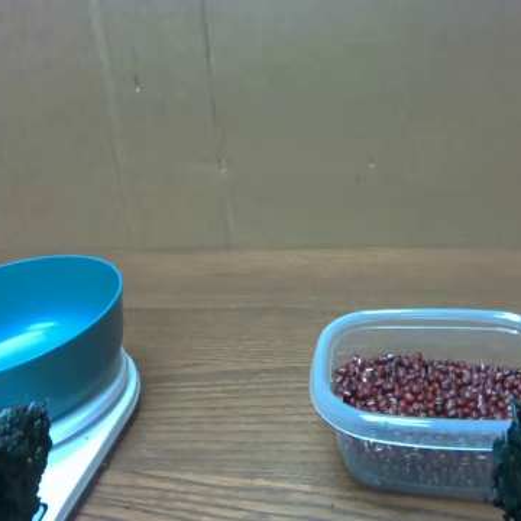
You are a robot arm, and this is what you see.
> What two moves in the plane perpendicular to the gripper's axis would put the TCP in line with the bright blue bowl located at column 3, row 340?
In the tool frame, pointing the fingers straight at the bright blue bowl located at column 3, row 340 calls for a shift of 23.7 centimetres left and 15.6 centimetres down.
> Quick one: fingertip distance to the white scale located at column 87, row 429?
Measured from the fingertips, the white scale is 28.2 centimetres away.
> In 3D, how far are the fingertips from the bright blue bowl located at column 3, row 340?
Measured at the fingertips, my distance to the bright blue bowl located at column 3, row 340 is 38.2 centimetres.
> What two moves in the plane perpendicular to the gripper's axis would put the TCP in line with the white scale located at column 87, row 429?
The alignment correction needed for the white scale located at column 87, row 429 in the gripper's own frame is 13.7 centimetres left and 17.4 centimetres down.
